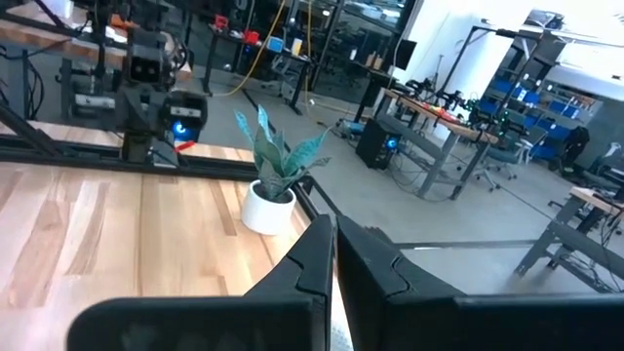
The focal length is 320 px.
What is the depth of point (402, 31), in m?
4.667
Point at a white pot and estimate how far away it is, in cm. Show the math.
Position in the image: (265, 214)
Endpoints: (245, 202), (290, 216)
Size in pixels = sqrt((290 - 245)^2 + (216 - 202)^2) = 47 px
Actual size: about 9.5 cm
Depth = focal length * actual size / size in pixels = 320 * 9.5 / 47 = 64.7 cm
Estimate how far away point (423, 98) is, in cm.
431.5
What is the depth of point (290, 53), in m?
4.712
